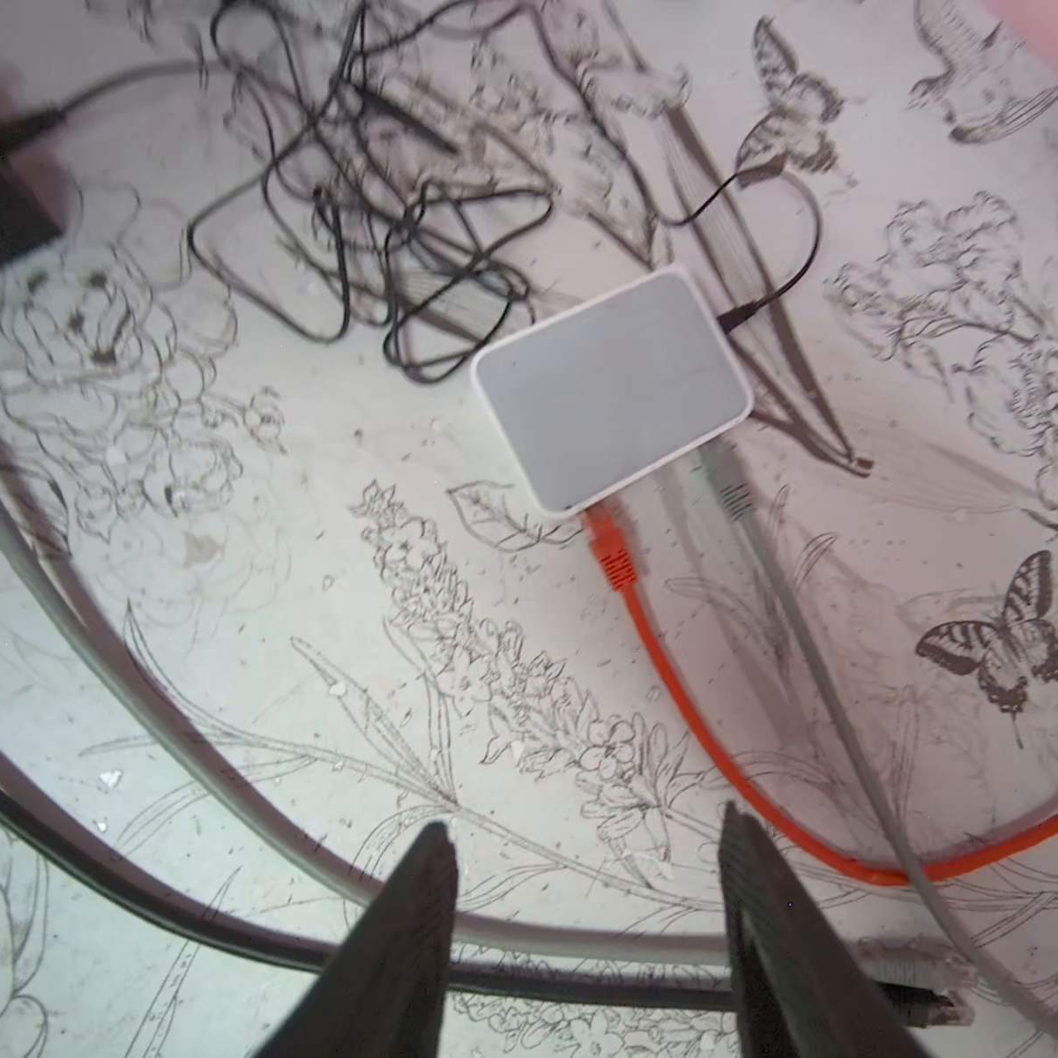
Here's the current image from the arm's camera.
In this photo, the way the black plug must go, left or right, to reach the white switch is left.
The black plug is the target; the vertical direction the white switch needs to travel in the image is down.
